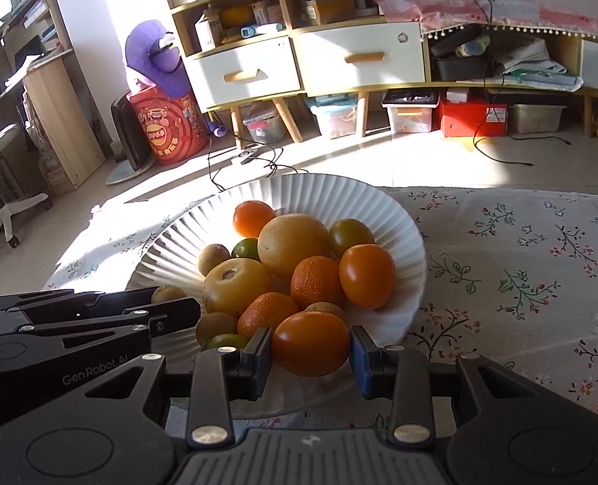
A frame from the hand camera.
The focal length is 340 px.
is there a white ribbed plate here
Return JSON.
Answer: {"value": true}
At which pixel can you see an orange tomato, and how far away, in cm? Return JSON.
Answer: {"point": [310, 343], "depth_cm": 12}
